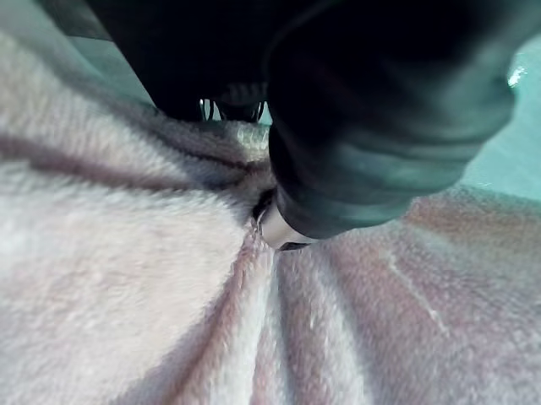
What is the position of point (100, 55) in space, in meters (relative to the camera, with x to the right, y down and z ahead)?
(-0.093, -0.081, 0.133)

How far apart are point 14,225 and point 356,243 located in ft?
0.370

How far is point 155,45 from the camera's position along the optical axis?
7.8 centimetres

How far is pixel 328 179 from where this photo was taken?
0.206 ft

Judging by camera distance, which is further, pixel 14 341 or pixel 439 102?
pixel 14 341

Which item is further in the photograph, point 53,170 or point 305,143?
point 53,170

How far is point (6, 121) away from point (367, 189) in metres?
0.118

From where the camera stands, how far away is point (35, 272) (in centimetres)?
8.1

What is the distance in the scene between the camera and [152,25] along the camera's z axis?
0.072m

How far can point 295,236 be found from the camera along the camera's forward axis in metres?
0.081

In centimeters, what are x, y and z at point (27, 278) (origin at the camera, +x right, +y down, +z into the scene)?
(-7.9, 2.1, 8.0)

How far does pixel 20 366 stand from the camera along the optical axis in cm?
7.1

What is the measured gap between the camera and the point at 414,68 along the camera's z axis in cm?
4.3

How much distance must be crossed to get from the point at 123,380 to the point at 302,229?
0.067 m

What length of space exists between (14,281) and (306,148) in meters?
0.097

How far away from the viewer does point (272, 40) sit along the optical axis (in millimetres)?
64

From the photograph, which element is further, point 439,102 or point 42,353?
point 42,353

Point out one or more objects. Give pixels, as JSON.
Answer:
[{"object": "towel", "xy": [127, 287]}]
